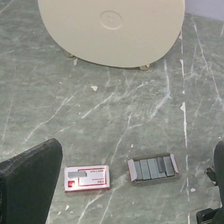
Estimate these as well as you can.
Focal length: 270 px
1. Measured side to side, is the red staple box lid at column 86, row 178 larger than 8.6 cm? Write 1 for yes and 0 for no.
0
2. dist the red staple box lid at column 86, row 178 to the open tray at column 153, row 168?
about 11.2 cm
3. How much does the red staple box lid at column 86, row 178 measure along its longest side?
about 6.9 cm
